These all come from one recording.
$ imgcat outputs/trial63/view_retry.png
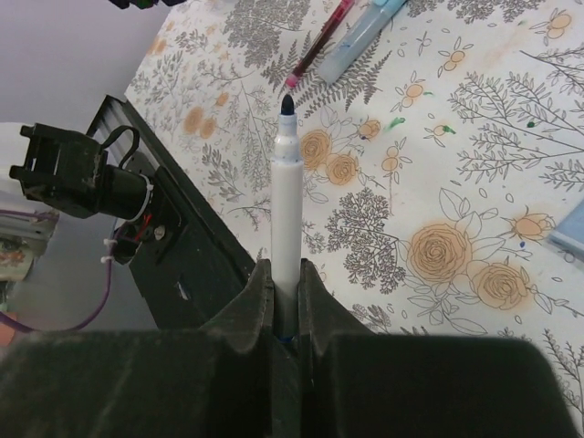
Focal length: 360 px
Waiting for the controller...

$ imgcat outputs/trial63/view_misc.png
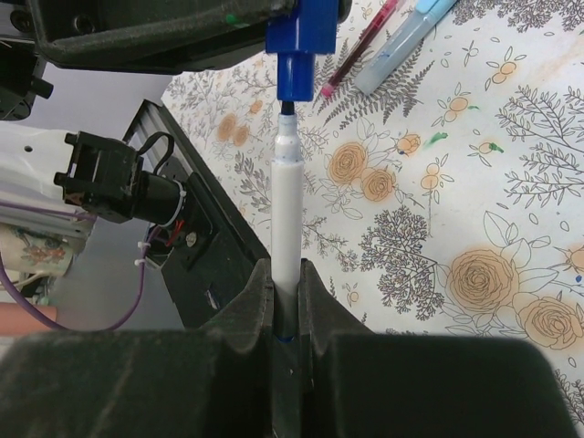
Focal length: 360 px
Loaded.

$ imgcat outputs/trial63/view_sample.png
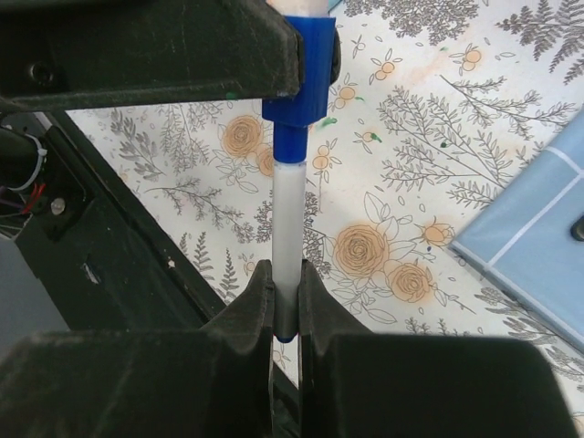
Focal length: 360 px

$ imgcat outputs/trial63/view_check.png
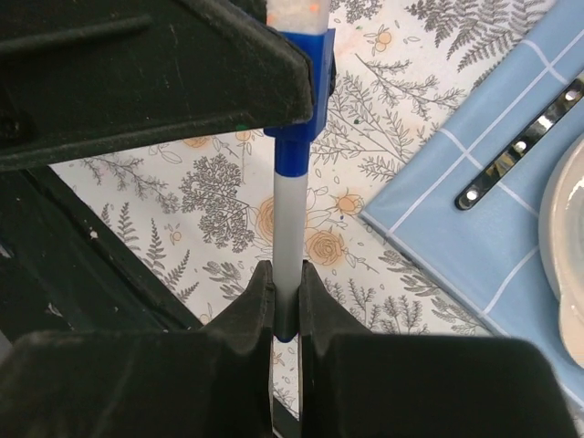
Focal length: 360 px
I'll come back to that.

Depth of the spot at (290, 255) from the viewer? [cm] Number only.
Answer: 11.1
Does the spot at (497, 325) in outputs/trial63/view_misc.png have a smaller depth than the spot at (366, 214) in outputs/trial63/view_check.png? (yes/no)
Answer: yes
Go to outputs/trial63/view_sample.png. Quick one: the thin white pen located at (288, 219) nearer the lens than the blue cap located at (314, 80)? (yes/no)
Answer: no
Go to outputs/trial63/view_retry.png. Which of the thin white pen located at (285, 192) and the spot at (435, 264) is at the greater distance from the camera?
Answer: spot at (435, 264)
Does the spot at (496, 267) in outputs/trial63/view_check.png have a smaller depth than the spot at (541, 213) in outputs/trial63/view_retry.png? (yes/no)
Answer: no
